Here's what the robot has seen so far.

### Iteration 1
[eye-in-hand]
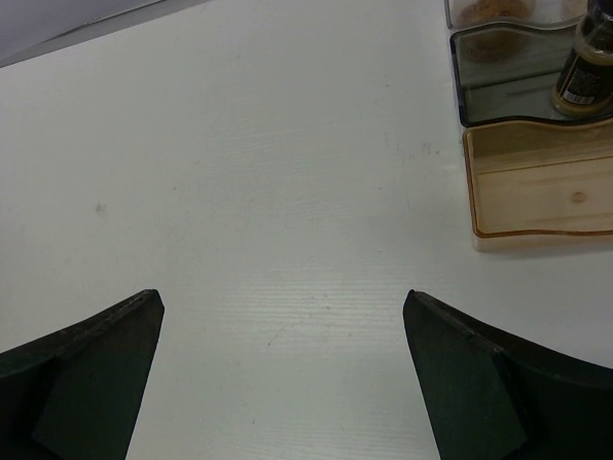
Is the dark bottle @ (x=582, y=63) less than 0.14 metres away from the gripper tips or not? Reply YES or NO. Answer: NO

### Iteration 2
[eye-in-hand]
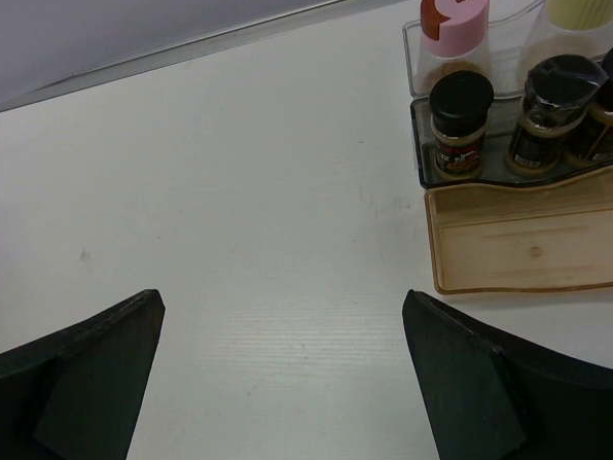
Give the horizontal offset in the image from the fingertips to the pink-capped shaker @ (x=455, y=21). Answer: right by 0.122 metres
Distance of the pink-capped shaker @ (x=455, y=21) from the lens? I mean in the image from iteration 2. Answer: 0.282 metres
